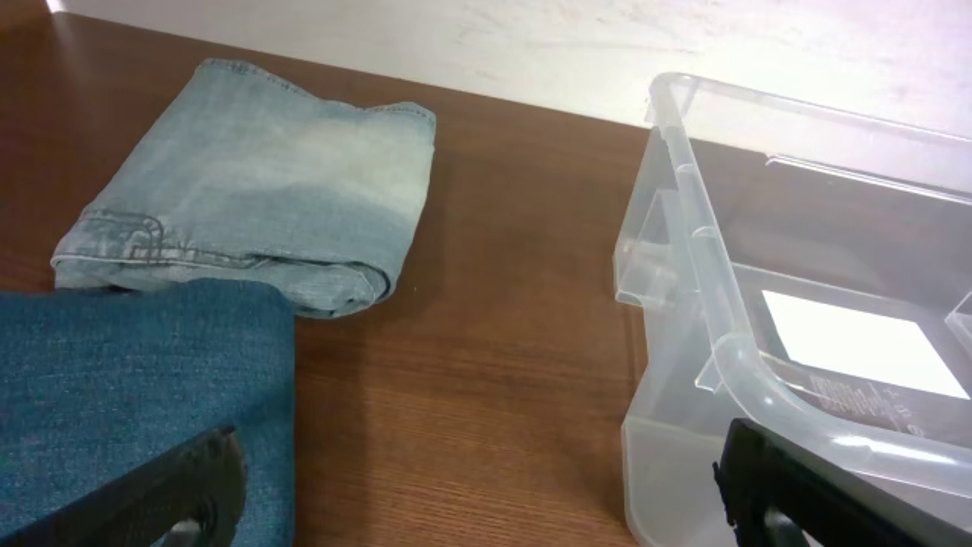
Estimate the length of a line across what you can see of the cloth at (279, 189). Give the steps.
Physical size ≈ 18.8 cm
Opposite edges: (119, 170), (422, 206)
Size in the image = √((422 - 119)² + (206 - 170)²) = 305 px
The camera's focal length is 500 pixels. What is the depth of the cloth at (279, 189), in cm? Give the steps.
Depth = focal length × physical size / size in the image = 500 × 18.8 / 305 = 30.8 cm
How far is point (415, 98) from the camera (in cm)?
55.7
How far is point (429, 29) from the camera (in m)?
0.555
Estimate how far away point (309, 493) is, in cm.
22.6
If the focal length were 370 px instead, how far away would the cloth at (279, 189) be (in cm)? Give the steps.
Depth = focal length × physical size / size in the image = 370 × 18.8 / 305 = 22.8 cm
